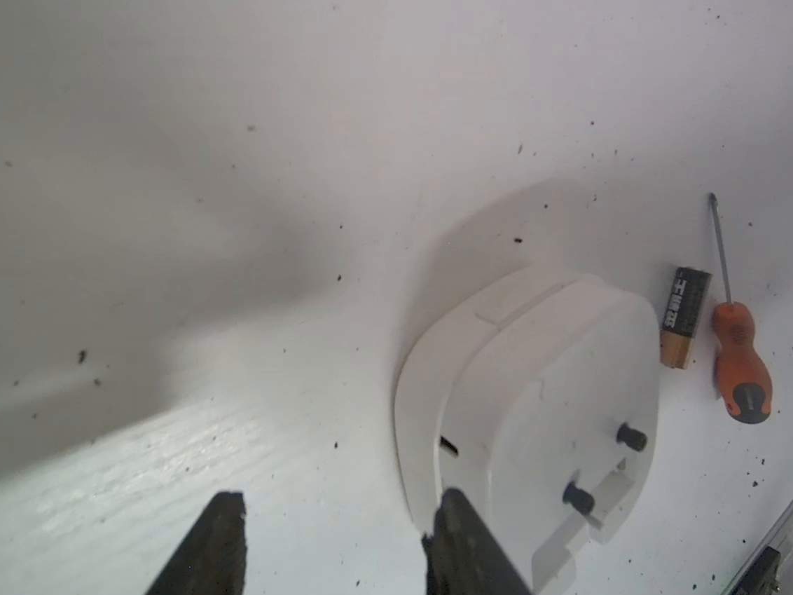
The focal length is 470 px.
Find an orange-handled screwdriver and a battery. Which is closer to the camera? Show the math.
Orange-handled screwdriver: at (740, 369), depth: about 28.8 cm
Battery: at (688, 282), depth: about 24.1 cm
Depths: 24.1 < 28.8
Answer: battery
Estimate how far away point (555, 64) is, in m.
0.16
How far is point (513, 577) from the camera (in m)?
0.07
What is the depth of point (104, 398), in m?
0.10
